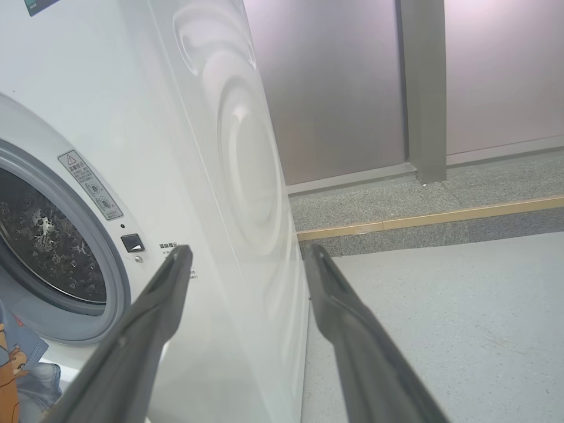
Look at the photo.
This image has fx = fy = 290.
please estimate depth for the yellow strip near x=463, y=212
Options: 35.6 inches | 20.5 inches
35.6 inches
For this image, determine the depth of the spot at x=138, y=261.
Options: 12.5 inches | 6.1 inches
12.5 inches
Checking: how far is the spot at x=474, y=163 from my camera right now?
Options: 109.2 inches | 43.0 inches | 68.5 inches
43.0 inches
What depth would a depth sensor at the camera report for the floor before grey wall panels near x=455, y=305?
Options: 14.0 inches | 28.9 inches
28.9 inches
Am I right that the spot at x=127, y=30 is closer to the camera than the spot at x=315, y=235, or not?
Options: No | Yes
Yes
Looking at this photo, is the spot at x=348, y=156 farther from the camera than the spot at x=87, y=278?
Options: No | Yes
Yes
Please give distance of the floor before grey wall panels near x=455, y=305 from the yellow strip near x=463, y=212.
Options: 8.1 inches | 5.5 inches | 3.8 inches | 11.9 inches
11.9 inches
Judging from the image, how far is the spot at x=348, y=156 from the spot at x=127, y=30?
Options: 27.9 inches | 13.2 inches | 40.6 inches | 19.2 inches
40.6 inches
